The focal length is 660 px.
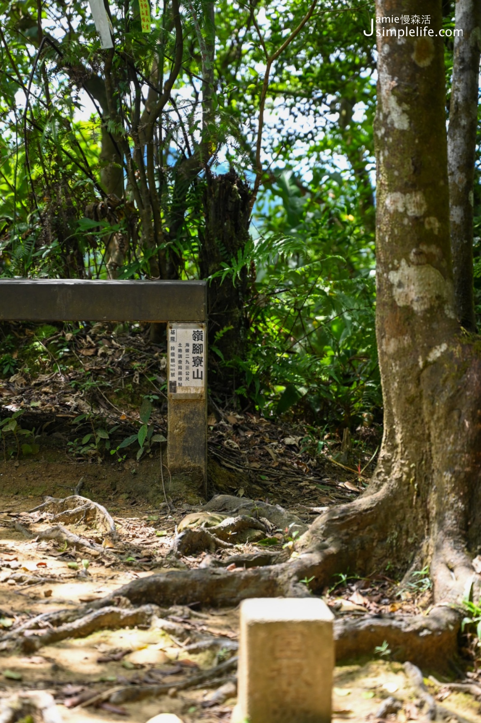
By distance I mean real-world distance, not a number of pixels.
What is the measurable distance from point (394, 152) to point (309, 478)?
3.59 m

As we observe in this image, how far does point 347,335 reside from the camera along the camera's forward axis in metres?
7.28

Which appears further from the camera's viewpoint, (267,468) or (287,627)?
(267,468)

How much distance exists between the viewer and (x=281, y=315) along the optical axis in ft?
24.8

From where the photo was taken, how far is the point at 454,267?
483 cm

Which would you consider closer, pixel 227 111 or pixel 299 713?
pixel 299 713

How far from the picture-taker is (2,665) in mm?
2775

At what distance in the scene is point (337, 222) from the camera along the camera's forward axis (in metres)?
12.0

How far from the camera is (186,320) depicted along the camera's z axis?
560 cm

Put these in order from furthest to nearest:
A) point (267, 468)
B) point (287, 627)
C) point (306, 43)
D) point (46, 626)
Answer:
point (306, 43), point (267, 468), point (46, 626), point (287, 627)

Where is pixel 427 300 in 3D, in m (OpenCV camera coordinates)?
(1.05, -0.34, 3.71)

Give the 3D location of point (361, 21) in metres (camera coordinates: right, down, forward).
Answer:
(1.75, -4.92, 9.57)

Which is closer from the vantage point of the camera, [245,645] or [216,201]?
[245,645]

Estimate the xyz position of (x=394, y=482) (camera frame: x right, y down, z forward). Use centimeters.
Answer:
(89, 70, 382)

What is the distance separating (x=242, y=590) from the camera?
3.53 meters

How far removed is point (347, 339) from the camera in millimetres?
7777

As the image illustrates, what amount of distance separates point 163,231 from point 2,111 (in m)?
2.43

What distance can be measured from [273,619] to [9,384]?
523cm

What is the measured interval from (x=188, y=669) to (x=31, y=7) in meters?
8.57

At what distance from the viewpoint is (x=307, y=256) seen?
6.50 meters

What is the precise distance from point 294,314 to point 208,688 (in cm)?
557

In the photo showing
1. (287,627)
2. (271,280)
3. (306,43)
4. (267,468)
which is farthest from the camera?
(306,43)

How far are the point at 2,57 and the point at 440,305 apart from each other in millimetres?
6370
